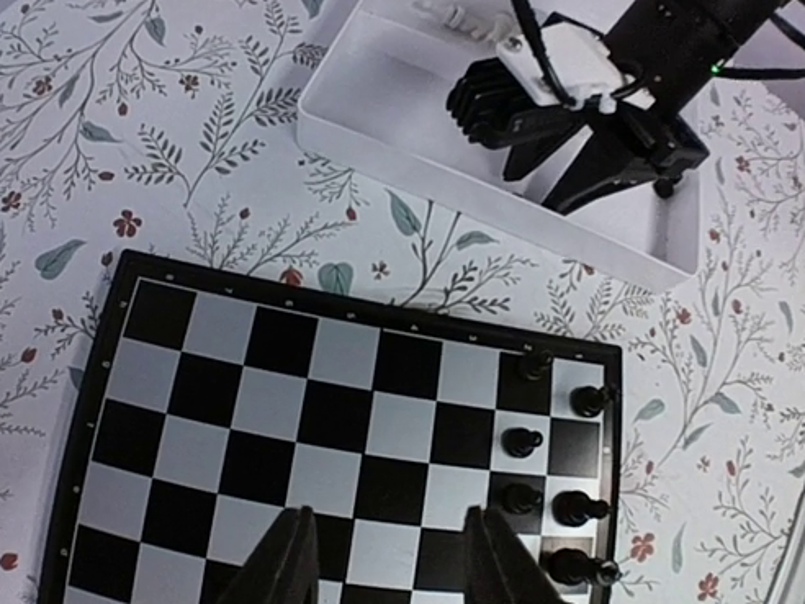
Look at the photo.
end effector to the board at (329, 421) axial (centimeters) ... 13.3
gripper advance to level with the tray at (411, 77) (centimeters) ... 32.5
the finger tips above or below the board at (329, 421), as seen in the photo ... below
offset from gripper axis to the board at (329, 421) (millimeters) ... left by 29; down by 96
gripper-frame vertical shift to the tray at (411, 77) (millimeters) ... up by 34
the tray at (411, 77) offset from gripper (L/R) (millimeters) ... right by 13
